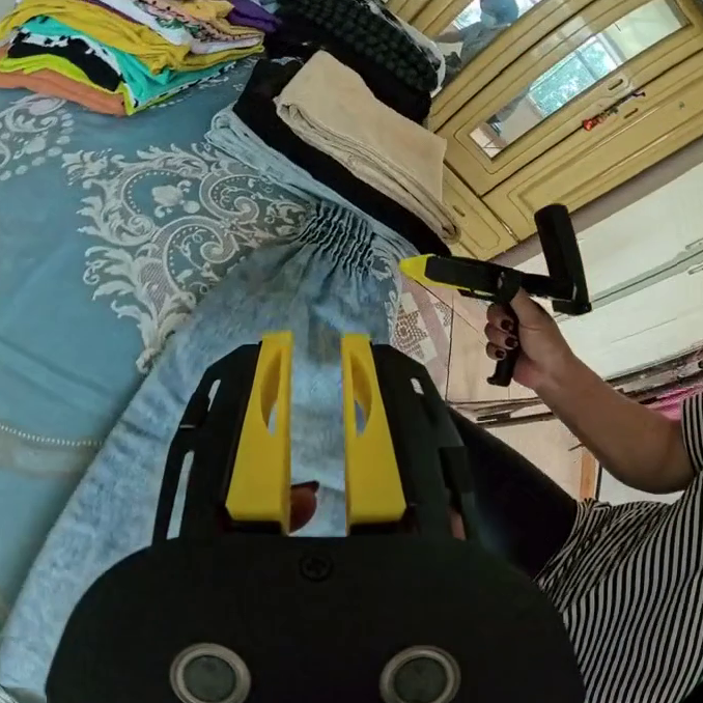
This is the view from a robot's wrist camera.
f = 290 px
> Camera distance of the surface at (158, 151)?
26.7 cm
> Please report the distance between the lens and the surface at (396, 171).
33.3 cm
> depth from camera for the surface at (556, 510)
32.1 cm
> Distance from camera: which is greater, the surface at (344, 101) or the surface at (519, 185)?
The surface at (519, 185)
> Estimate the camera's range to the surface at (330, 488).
26.5 cm
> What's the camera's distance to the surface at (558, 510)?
32.2 cm
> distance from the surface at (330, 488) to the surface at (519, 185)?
150.0 cm
